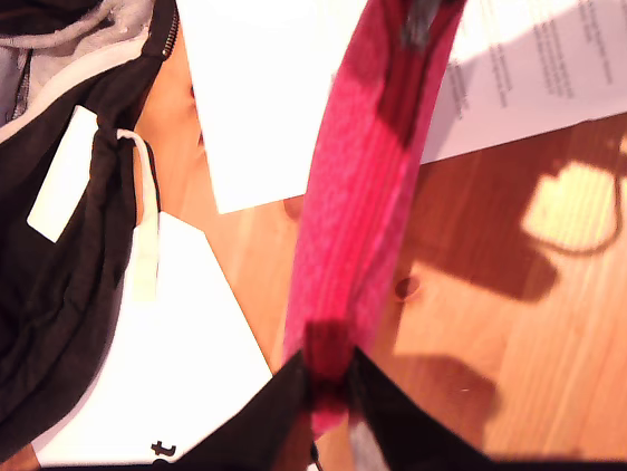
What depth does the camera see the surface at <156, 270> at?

Approx. 14.3 in.

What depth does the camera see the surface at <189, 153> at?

Approx. 14.2 in.

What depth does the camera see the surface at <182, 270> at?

Approx. 14.1 in.

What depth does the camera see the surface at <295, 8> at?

Approx. 13.5 in.

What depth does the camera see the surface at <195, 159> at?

Approx. 14.2 in.

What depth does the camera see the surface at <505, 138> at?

Approx. 11.9 in.

